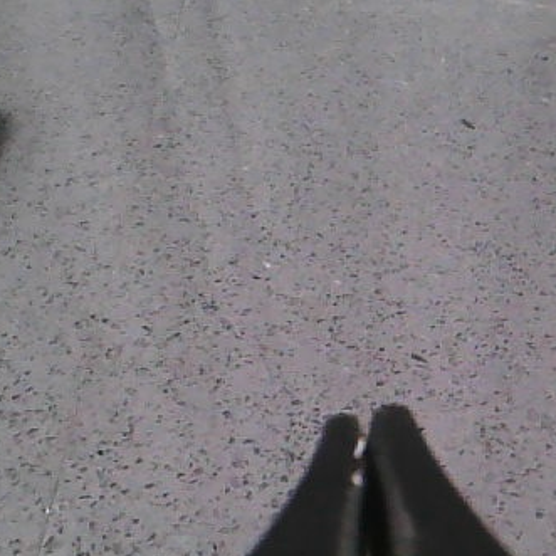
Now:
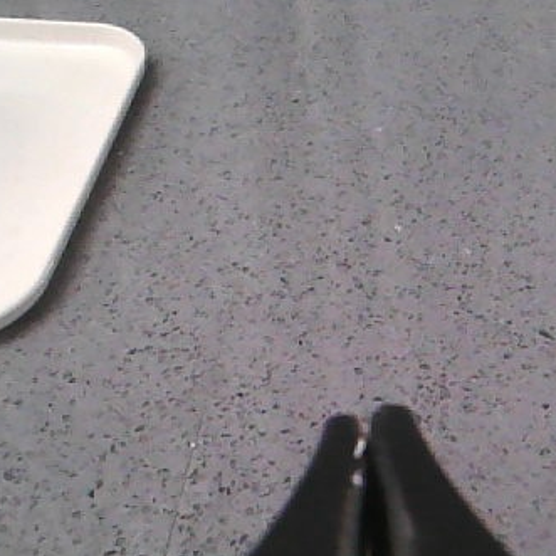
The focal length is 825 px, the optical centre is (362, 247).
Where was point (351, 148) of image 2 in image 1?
[217, 189]
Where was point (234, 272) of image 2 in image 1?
[92, 325]
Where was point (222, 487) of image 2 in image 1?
[81, 553]
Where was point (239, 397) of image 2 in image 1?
[99, 455]
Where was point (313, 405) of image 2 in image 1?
[179, 455]
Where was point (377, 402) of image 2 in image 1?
[247, 444]
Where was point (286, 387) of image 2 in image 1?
[150, 439]
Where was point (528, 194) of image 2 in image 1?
[396, 221]
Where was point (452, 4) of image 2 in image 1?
[316, 43]
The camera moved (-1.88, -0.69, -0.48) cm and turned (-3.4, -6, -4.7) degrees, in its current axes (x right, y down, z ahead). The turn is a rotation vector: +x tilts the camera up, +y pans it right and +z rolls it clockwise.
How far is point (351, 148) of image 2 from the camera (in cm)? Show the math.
Same point in image 1: (217, 189)
Lens distortion: small
Without the rotation = (217, 189) rotated by (3.4, 6, 4.7) degrees = (311, 132)
Parallax in x = 311 - 351 = -40 px
Pixels from centre = 311 - 362 = -51 px
Depth = (focal length * move right - pixels from centre * move ahead) / parallax = (825 * (-1.88) - (-51) * (-0.48)) / (-40) = (-1551 - 24.48) / (-40) = -1575.48 / (-40) = 39.4 cm
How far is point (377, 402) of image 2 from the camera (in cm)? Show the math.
Same point in image 1: (247, 444)
Lens distortion: small
Without the rotation = (247, 444) rotated by (3.4, 6, 4.7) degrees = (322, 385)
Parallax in x = 322 - 377 = -55 px
Pixels from centre = 322 - 362 = -40 px
Depth = (focal length * move right - pixels from centre * move ahead) / parallax = (825 * (-1.88) - (-40) * (-0.48)) / (-55) = (-1551 - 19.2) / (-55) = -1570.2 / (-55) = 28.5 cm
